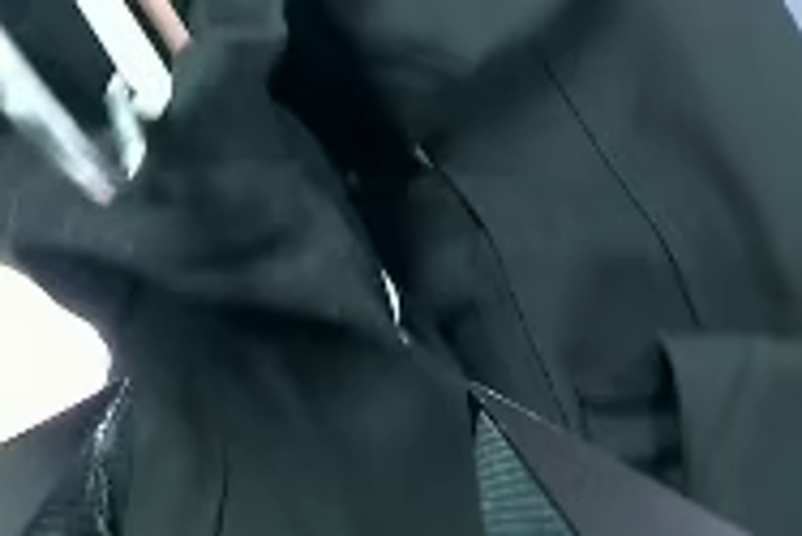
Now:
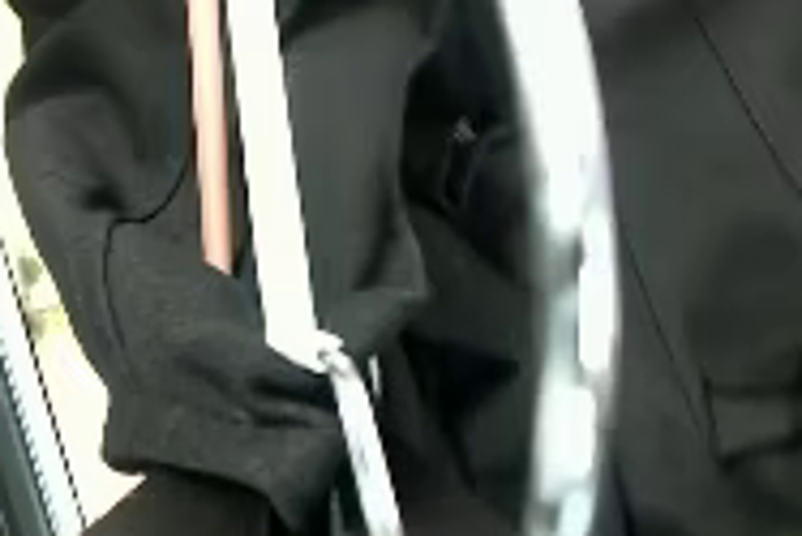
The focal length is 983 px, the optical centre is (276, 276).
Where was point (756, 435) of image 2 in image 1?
[626, 443]
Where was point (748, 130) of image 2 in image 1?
[604, 172]
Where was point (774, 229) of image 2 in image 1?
[631, 259]
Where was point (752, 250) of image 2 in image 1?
[614, 278]
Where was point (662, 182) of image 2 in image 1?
[532, 218]
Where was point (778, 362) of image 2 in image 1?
[640, 376]
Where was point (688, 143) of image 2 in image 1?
[553, 184]
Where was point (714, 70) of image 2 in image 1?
[571, 120]
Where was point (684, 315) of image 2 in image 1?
[557, 337]
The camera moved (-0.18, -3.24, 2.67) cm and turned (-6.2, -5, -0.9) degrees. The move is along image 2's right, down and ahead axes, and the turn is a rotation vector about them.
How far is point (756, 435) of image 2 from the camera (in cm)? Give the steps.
Match in image 1: (626, 443)
Lens distortion: small
Corrected for the turn = (626, 443) rotated by (6.2, 5, 0.9) degrees = (719, 345)
Disparity in y = 345 - 435 = -90 px
Pixels from centre = 345 - 276 = 69 px
Depth = (focal length * move down - pixels from centre * move ahead) / disparity = (983 * (-3.24) - 69 * 2.67) / (-90) = (-3184.92 - 184.23) / (-90) = -3369.15 / (-90) = 37.4 cm
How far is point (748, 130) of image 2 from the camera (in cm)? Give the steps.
Match in image 1: (604, 172)
Lens distortion: small
Corrected for the turn = (604, 172) rotated by (6.2, 5, 0.9) degrees = (712, 63)
Disparity in y = 63 - 130 = -67 px
Pixels from centre = 63 - 276 = -213 px
Depth = (focal length * move down - pixels from centre * move ahead) / disparity = (983 * (-3.24) - (-213) * 2.67) / (-67) = (-3184.92 - (-568.71)) / (-67) = -2616.21 / (-67) = 39.0 cm
